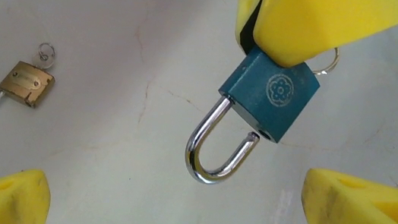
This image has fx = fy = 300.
Please say distance from gripper finger tip until the held padlock @ (273,93). Measure in m. No need to be exact. Format: JSON
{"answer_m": 0.04}
